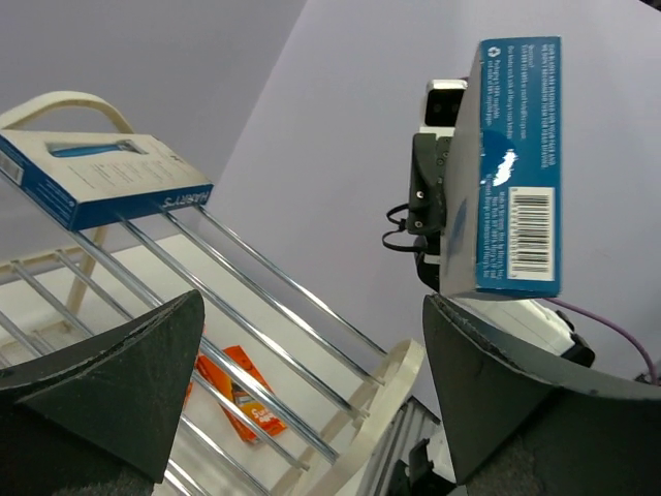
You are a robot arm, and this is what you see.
Q: whats closer to the camera the held box seen at column 516, row 165 or pixel column 42, row 153
A: The held box seen at column 516, row 165 sits closer.
Q: what depth is pixel column 433, row 118 at
I need it in meters. No need to be exact.
A: It's roughly 0.42 metres from the lens.
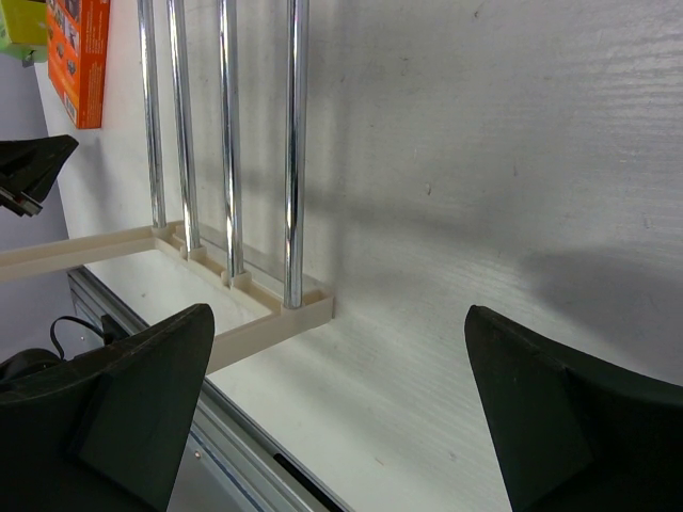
Q: whats closer to the camera pixel column 501, row 335 or the shelf seen at column 231, row 139
A: Pixel column 501, row 335 sits closer.
Q: what depth is pixel column 240, row 297 at
I need it in meters. No need to be exact.
A: It's roughly 0.26 metres from the lens.
